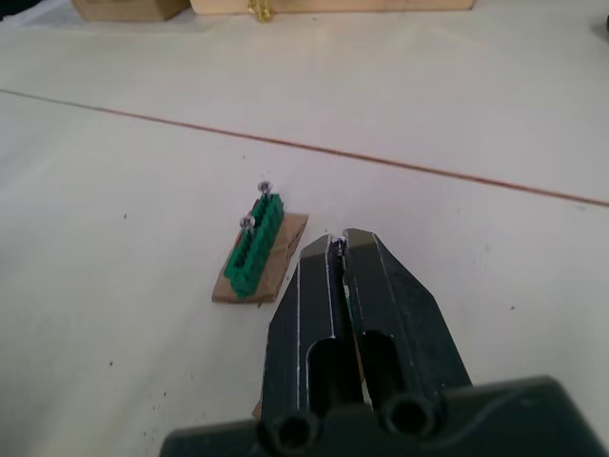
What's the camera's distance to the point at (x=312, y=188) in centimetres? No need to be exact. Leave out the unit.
19
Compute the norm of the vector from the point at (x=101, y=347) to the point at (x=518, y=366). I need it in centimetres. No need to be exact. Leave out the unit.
15
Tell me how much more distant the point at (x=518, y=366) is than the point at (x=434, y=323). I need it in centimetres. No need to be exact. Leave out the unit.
5
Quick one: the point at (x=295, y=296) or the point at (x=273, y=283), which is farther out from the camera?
point at (x=273, y=283)
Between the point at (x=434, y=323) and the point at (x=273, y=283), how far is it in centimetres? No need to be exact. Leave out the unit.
9
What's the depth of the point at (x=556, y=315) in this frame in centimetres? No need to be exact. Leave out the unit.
13
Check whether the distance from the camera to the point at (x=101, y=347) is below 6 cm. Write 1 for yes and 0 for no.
0
